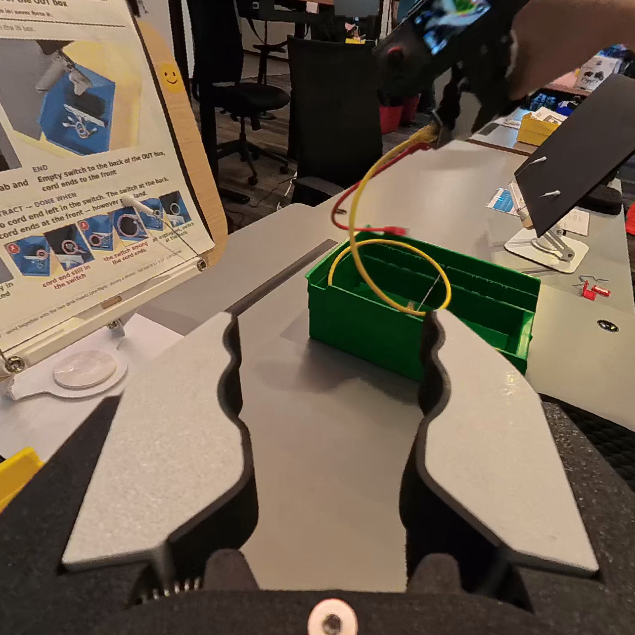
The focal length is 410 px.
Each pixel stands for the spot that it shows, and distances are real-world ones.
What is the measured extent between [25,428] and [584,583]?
0.494 meters

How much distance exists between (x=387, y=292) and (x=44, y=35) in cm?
52.3

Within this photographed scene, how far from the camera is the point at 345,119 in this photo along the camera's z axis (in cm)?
158.1

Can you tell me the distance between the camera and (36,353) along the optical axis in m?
0.313

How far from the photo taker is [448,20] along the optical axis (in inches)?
11.59

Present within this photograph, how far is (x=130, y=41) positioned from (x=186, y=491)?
0.440 m

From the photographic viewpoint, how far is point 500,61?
1.051 feet

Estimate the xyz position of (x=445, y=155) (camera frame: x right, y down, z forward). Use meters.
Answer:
(0.510, -0.621, 1.608)

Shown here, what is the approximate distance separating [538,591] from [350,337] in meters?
0.491

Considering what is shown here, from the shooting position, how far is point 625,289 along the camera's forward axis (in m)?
0.879

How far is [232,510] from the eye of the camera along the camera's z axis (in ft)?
0.223

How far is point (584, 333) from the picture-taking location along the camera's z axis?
664 mm

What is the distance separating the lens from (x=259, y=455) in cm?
41.9

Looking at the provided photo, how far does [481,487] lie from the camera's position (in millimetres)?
68

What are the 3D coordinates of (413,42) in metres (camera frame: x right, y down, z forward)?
(0.072, -0.198, 0.306)

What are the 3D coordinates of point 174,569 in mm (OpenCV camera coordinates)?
(-22, 39, 62)

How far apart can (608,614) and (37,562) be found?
0.262ft
